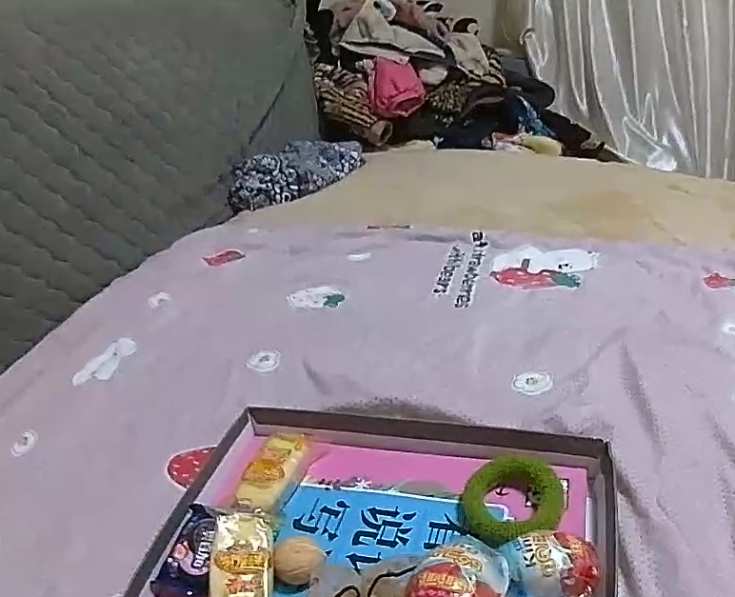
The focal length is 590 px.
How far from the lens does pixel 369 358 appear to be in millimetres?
585

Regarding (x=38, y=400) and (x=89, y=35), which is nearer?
(x=38, y=400)

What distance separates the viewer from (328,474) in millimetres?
450

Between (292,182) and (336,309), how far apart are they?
0.679 metres

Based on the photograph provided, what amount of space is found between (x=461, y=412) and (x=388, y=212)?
657mm

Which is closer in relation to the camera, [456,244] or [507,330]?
[507,330]

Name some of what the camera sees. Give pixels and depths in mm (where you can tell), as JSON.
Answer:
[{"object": "shallow grey tray", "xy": [604, 585], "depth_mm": 311}, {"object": "green scrunchie", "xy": [508, 499], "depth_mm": 400}, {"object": "walnut", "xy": [297, 563]}]

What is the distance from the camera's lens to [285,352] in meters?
0.614

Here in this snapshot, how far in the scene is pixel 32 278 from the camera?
814 millimetres

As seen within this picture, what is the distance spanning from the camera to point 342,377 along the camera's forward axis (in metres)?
0.554

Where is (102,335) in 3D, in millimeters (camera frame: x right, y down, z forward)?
(-343, 31, 704)

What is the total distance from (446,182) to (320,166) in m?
0.293

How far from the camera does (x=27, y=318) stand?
0.795 metres

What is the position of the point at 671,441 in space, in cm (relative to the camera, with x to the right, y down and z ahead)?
(25.0, 11.0, 42.4)

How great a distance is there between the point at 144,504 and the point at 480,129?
1635mm

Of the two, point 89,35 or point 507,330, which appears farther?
point 89,35

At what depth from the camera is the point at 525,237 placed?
0.884 meters

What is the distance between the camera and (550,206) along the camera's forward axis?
1080mm
